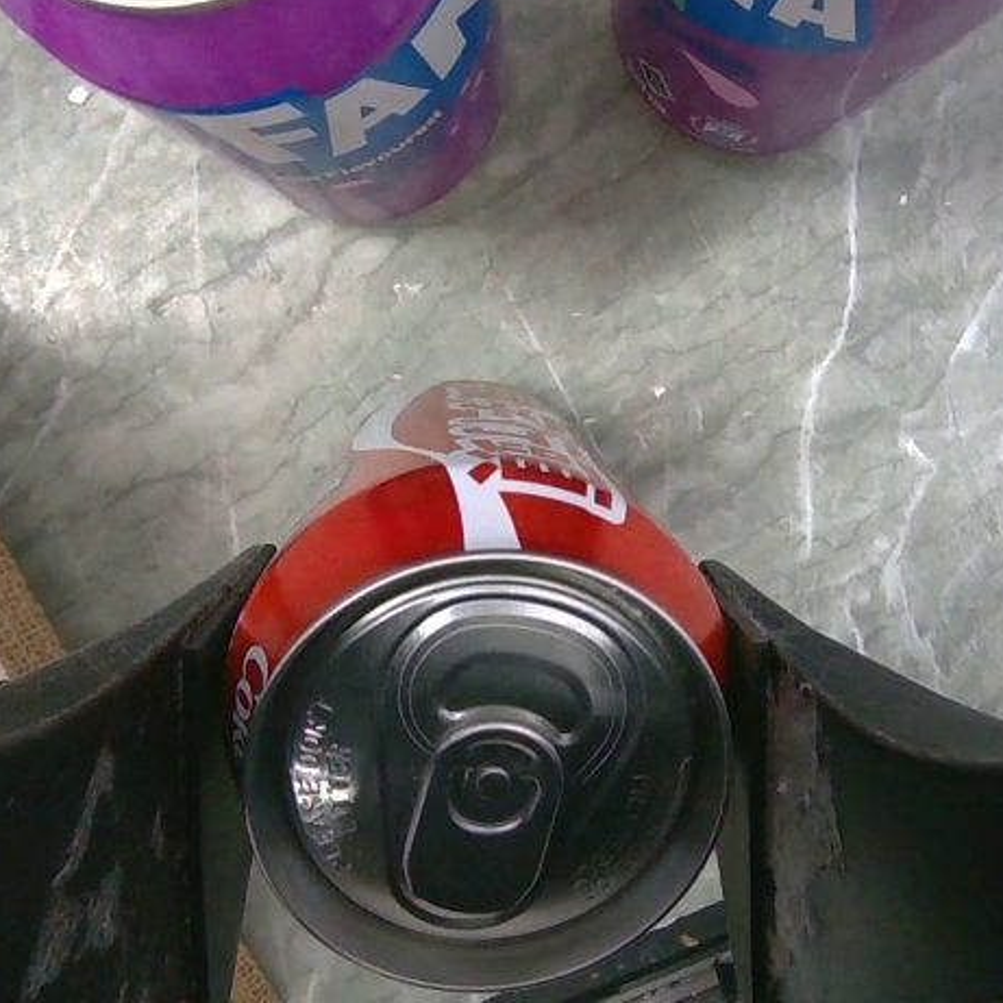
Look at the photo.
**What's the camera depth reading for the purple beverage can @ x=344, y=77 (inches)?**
about 4.1 inches

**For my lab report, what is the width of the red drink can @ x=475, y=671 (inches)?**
about 2.5 inches

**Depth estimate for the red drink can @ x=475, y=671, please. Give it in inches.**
about 3.7 inches

